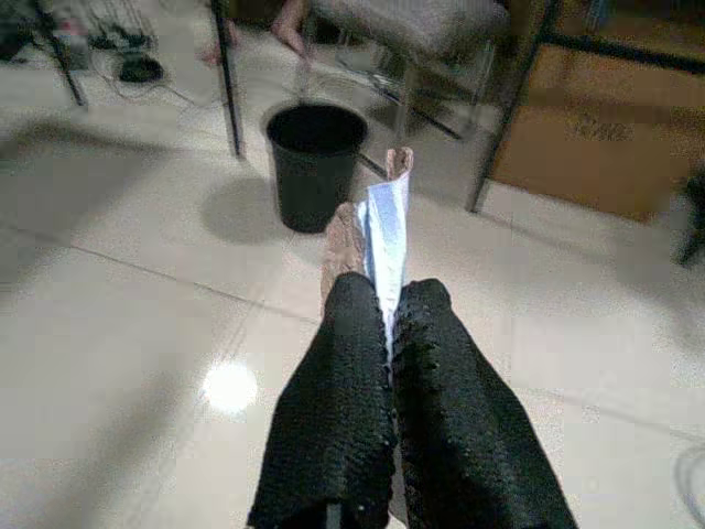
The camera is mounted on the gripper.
Input: Who's farther from the camera here, the spot at pixel <572, 373> or the spot at pixel <373, 283>?
[A] the spot at pixel <572, 373> [B] the spot at pixel <373, 283>
Output: A
Input: Looking at this photo, would you say the spot at pixel <665, 429> is nearer to the camera than the spot at pixel <279, 225>?
[A] Yes [B] No
Output: A
Input: Could you estimate how far the spot at pixel <41, 243> is from the camera?
[A] 461 millimetres [B] 2170 millimetres [C] 4706 millimetres [D] 1000 millimetres
Output: D
Input: How far does the camera sit from the spot at pixel <577, 336>?
[A] 951 millimetres [B] 483 millimetres
Output: A
